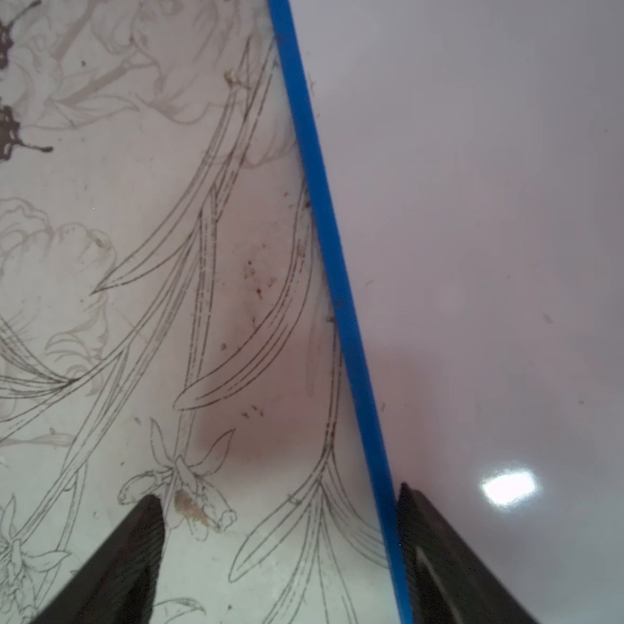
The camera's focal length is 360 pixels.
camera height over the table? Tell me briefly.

It's 10.5cm up.

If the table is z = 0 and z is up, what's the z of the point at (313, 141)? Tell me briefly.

Its height is 0.0cm.

